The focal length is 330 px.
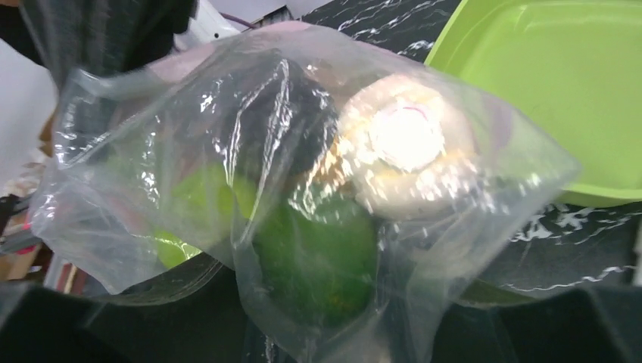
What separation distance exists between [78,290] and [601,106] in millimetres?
867

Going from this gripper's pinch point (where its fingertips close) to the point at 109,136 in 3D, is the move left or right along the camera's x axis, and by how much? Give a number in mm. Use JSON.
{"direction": "left", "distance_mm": 66}

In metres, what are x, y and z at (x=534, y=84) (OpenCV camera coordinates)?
(0.288, -0.136, 0.439)

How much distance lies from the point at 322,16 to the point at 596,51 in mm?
503

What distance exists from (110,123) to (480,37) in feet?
1.757

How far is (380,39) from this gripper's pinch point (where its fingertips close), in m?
0.551

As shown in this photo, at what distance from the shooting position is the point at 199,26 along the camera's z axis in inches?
18.08

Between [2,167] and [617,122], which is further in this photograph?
[2,167]

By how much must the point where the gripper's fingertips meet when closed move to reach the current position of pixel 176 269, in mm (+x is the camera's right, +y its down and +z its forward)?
(-38, 4, -61)

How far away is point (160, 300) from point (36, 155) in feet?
8.664

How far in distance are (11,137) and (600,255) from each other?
2644 millimetres

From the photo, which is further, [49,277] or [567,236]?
[49,277]

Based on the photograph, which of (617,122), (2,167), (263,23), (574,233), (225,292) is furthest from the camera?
(2,167)

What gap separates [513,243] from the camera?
363 millimetres

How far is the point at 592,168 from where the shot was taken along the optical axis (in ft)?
1.195

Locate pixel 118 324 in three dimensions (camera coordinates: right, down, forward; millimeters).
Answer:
(-30, 21, 48)

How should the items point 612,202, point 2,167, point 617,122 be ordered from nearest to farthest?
point 612,202
point 617,122
point 2,167

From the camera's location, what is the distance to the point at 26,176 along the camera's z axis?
6.399 ft

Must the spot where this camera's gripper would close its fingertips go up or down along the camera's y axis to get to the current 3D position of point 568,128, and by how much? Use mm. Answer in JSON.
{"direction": "up", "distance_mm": 88}

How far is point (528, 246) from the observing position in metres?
0.356

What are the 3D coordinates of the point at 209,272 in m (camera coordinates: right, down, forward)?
(-0.030, 0.023, 0.087)

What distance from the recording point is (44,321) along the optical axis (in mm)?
37

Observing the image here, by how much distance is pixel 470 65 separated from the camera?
0.486 m

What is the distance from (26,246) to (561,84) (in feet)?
3.587

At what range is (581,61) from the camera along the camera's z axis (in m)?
0.428

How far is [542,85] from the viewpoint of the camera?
43.5cm

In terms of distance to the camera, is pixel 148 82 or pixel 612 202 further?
pixel 612 202
